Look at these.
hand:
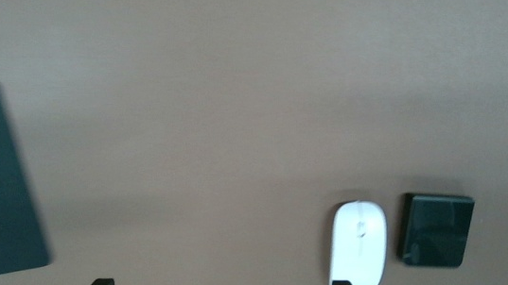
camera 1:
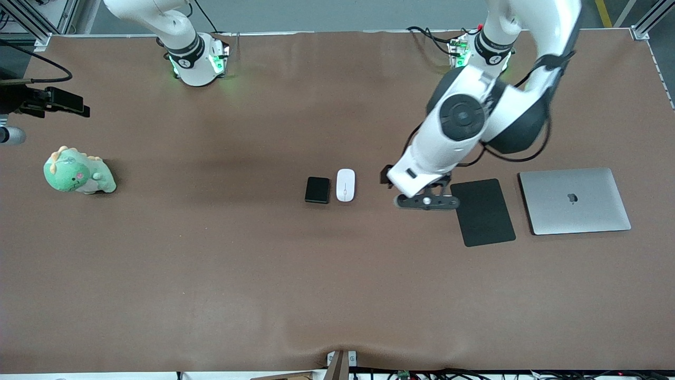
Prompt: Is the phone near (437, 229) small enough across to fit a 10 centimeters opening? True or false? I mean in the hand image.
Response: True.

